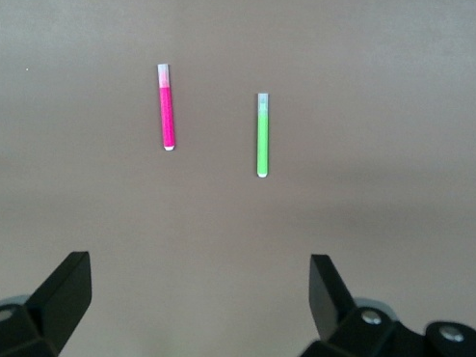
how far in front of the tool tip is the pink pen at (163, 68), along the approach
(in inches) 16.6 in
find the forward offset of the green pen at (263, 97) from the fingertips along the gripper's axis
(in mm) 424 mm
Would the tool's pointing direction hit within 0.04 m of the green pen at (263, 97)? no
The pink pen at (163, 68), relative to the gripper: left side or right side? left
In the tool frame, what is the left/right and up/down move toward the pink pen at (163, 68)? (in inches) 3.3 in to the left; 4.1 in up
